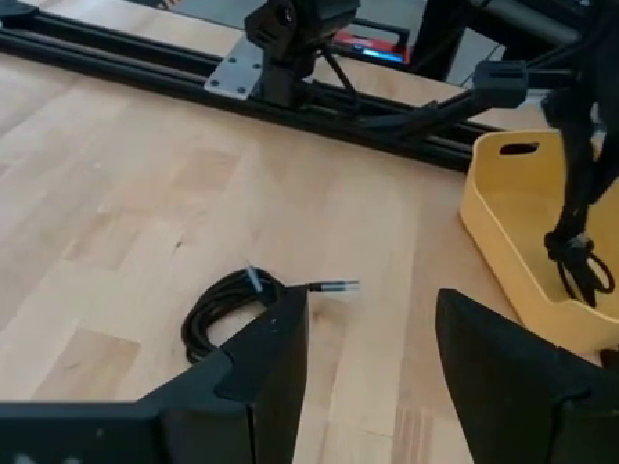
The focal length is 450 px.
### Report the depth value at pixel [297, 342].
about 8.5 cm

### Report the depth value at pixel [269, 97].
about 49.4 cm

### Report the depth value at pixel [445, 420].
about 31.2 cm

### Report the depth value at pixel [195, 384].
about 6.3 cm

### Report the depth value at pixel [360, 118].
about 50.3 cm

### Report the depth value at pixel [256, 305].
about 35.5 cm

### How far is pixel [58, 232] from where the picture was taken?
about 37.9 cm

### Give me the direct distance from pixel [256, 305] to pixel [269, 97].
about 24.7 cm

